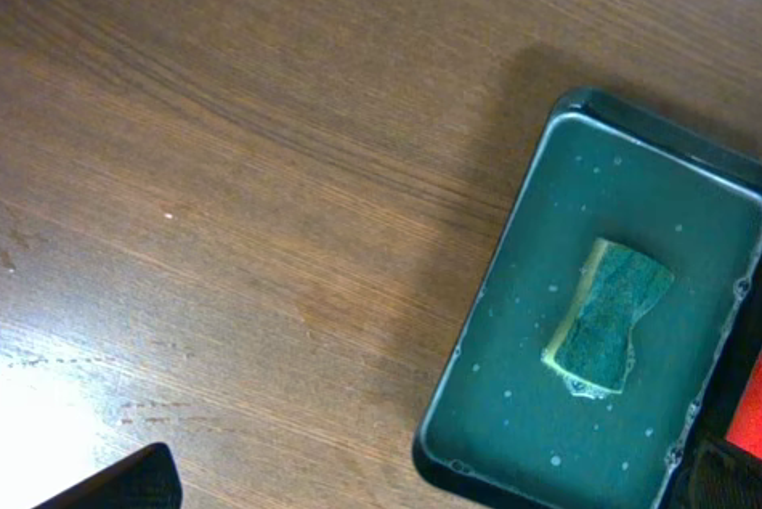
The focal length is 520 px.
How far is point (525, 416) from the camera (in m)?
0.359
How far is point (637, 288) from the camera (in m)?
0.347
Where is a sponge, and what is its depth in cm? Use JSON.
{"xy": [624, 281], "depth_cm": 34.5}
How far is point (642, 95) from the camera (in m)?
0.370
